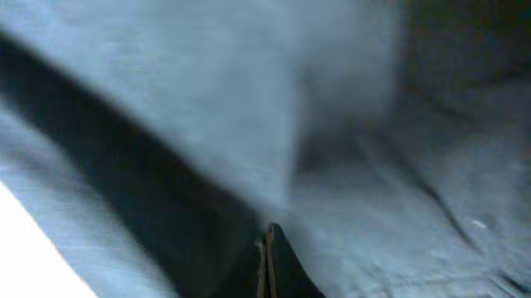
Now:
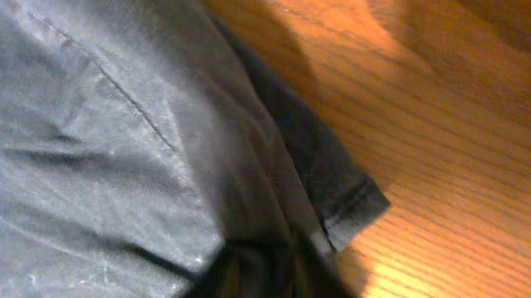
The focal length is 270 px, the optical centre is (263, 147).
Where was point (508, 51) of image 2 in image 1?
out of view
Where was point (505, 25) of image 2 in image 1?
out of view
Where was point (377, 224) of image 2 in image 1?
out of view
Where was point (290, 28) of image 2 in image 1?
out of view
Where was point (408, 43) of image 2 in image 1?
out of view
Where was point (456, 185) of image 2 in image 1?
out of view
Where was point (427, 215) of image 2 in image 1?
out of view
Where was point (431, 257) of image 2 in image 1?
out of view
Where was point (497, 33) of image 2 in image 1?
out of view
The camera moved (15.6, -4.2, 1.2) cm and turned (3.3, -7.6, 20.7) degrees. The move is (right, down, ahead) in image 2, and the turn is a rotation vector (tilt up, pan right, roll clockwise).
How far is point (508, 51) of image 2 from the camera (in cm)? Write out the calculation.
In image 1: out of view, so can't triangulate
Depth by eye ≈ 9.6 cm
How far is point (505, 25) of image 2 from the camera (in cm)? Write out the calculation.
In image 1: out of view, so can't triangulate
Depth by eye ≈ 9.4 cm
